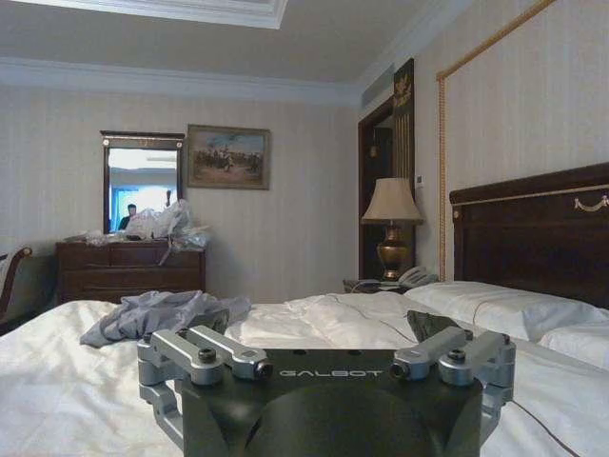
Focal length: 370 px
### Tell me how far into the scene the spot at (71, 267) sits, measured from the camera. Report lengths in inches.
About 117.4in from the camera.

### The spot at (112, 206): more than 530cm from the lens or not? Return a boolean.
false

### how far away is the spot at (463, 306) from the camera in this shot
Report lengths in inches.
Its depth is about 61.2in.

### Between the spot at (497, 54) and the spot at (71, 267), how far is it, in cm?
About 330.6cm apart.

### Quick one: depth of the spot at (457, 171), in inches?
I'd estimate 90.9in.

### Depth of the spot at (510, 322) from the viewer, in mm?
That's 1295mm.

